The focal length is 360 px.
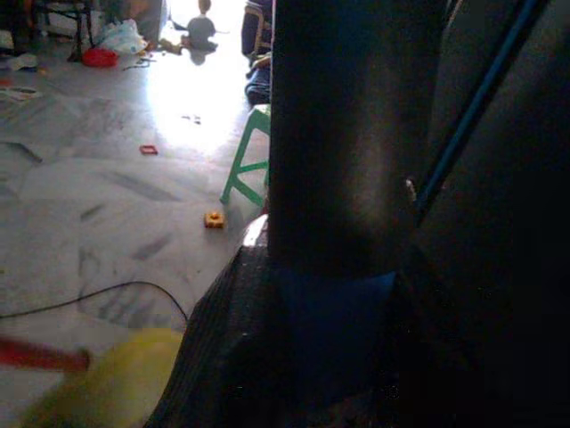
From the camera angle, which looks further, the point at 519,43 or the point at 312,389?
the point at 519,43

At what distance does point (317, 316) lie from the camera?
2.56 inches

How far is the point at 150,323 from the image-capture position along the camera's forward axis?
0.991 metres

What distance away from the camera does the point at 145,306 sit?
1029 mm

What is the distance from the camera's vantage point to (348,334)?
6.6 centimetres

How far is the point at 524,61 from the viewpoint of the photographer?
36.6cm

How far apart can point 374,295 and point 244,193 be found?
1353 millimetres

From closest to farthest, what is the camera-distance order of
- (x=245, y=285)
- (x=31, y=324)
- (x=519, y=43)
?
(x=245, y=285)
(x=519, y=43)
(x=31, y=324)

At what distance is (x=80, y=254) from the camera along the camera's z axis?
1127 mm

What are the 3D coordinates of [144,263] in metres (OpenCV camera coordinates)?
(-0.448, 0.172, 1.156)

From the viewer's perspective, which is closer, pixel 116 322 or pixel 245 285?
pixel 245 285

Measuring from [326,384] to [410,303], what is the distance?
2.4cm

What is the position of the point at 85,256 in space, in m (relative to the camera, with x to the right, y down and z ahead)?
(-0.621, 0.145, 1.124)

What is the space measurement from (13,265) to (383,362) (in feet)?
4.136

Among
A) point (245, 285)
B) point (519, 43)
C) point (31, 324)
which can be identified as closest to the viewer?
point (245, 285)

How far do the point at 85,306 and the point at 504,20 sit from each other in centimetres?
108.3

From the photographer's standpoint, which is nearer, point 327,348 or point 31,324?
point 327,348

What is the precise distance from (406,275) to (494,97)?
413mm

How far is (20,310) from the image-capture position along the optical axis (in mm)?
933

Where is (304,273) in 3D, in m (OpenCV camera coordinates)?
(0.003, 0.011, 0.063)

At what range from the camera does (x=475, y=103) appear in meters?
0.408

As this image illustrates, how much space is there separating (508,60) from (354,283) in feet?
1.366

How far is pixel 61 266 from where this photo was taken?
1.073 meters
